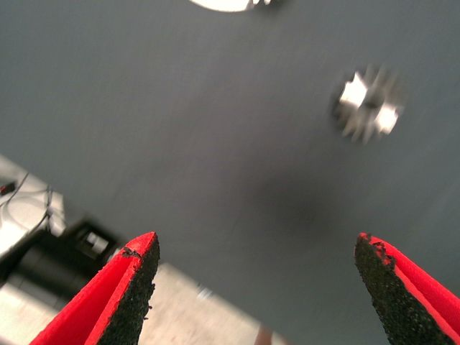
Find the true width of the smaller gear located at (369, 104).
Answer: 5.5 centimetres
